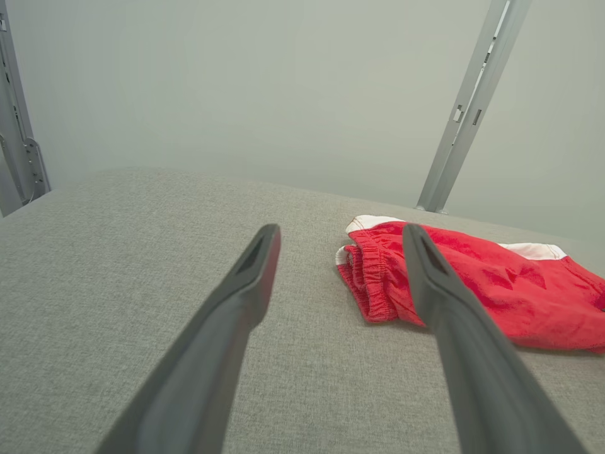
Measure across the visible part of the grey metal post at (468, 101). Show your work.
Physical size ≈ 7.1 cm
Edges: (457, 97), (486, 108)
Size in the image = √((486 − 457)² + (108 − 97)²) = 31 px
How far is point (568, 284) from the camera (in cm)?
30.8
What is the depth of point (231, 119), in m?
0.698
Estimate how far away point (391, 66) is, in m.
0.642
